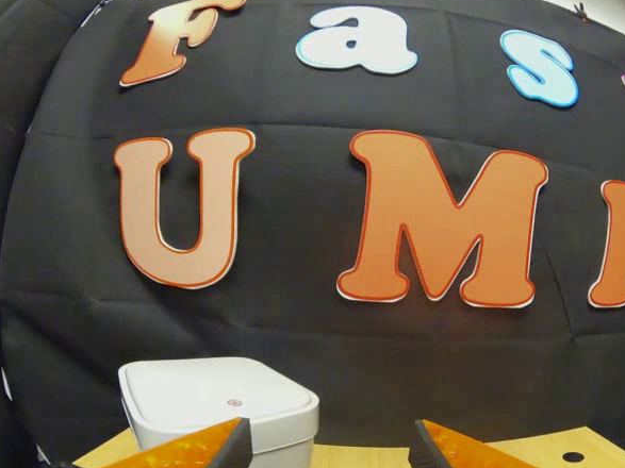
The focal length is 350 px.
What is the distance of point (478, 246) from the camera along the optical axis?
53.4cm

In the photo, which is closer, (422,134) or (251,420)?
(251,420)

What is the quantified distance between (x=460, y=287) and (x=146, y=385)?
0.508 metres

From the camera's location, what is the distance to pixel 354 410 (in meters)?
0.574

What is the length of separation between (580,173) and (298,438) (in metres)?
0.722

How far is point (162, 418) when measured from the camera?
0.845 feet

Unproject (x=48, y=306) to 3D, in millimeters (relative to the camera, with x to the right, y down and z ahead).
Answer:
(-591, 162, 573)

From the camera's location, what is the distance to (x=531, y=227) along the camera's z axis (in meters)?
0.522

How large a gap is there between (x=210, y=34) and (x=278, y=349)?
0.783 meters

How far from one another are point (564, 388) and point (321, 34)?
3.293 feet

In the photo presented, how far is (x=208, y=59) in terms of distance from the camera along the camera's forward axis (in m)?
0.626

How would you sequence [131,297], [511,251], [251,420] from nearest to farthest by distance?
[251,420]
[511,251]
[131,297]

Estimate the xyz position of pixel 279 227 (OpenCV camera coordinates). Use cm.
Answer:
(-5.5, -1.4, 56.9)

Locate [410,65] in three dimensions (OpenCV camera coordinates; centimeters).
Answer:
(18.2, -37.8, 57.0)

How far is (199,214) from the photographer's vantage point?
23.52 inches

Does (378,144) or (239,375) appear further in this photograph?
(378,144)

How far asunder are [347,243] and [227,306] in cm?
25.1

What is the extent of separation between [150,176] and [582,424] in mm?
1185

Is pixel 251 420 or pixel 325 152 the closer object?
pixel 251 420

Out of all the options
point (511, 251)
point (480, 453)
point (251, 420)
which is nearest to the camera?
point (480, 453)

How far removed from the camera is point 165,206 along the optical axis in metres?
0.606

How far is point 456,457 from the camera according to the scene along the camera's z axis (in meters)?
0.091

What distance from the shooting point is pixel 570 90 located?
539 millimetres
